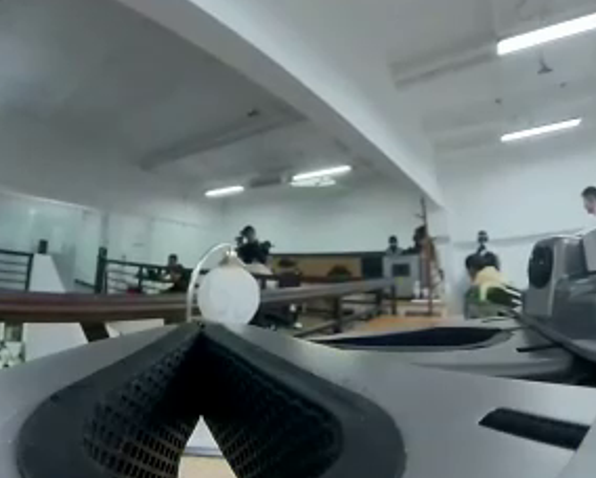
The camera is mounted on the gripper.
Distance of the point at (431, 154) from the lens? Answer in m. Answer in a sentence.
The camera is 5.56 metres from the point at (431, 154).

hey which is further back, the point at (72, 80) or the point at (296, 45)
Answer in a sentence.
The point at (72, 80) sits farther back.

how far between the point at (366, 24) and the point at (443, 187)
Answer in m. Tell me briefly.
Approximately 3.67 metres.

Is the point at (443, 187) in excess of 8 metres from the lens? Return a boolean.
False

